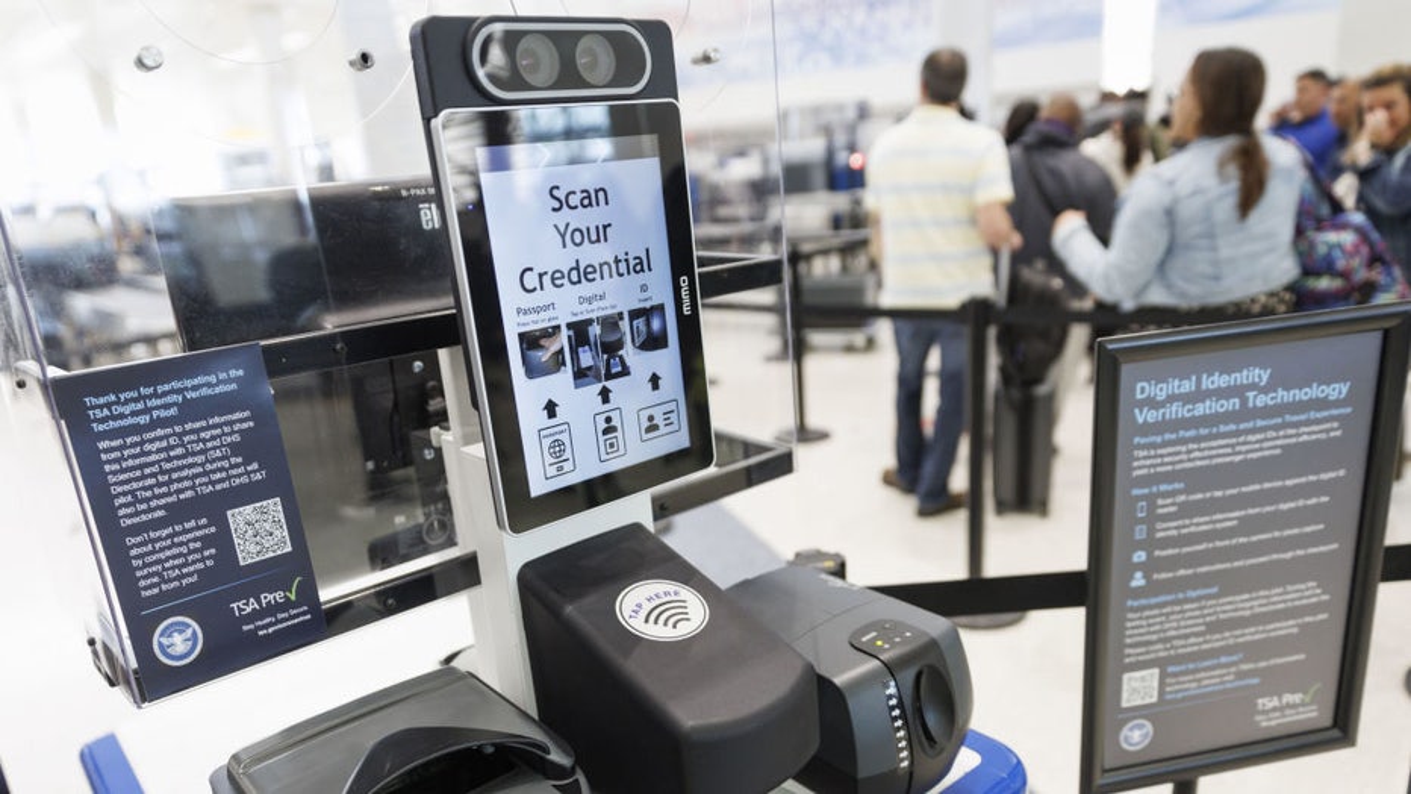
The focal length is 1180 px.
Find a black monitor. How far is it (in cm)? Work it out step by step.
Position in the image: (303, 258)
Endpoints: (167, 273), (442, 243)
Span in pixels = √((442 − 167)² + (273 − 243)²) = 277 px
Actual span ≈ 25.4 cm
Depth = focal length × actual span / span in pixels = 1180 × 25.4 / 277 = 108.2 cm
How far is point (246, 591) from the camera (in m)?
0.870
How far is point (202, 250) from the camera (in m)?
1.047
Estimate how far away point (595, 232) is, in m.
0.913
